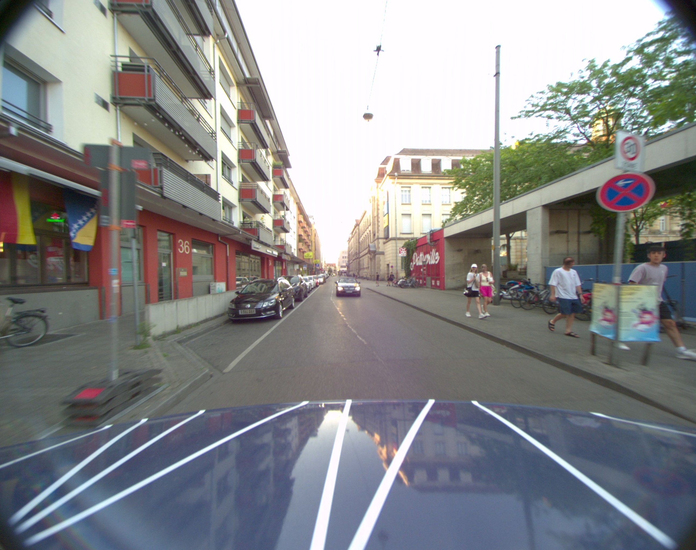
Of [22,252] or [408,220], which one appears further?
[408,220]

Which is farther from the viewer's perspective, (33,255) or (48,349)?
(33,255)

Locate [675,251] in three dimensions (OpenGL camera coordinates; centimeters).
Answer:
(1212, 97, -907)

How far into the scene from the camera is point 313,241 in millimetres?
74666

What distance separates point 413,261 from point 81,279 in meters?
25.3

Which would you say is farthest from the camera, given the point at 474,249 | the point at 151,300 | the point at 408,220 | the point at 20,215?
the point at 408,220

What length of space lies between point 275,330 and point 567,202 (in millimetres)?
11988

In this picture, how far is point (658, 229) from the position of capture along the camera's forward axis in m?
41.1

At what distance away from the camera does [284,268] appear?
3321cm

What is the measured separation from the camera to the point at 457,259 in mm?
19467

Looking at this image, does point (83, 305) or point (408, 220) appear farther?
point (408, 220)

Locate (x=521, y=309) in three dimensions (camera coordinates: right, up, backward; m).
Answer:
(6.20, -1.13, -8.79)

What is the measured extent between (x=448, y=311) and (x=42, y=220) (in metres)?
13.4

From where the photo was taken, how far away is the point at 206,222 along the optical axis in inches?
424

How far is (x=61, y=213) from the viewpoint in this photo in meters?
6.30

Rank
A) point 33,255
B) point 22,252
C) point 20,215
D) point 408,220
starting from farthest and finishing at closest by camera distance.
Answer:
point 408,220
point 22,252
point 33,255
point 20,215

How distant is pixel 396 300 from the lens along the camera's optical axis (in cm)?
1456

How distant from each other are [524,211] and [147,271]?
51.6 feet

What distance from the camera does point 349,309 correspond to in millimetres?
11361

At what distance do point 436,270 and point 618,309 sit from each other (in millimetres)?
18009

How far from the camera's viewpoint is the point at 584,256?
10939 millimetres

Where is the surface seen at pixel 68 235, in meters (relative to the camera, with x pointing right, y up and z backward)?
(-6.74, 1.02, -5.86)

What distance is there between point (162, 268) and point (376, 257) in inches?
1508
